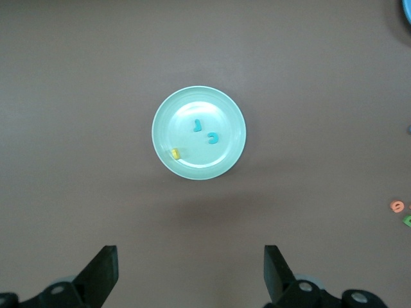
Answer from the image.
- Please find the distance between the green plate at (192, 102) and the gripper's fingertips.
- 40.8 cm
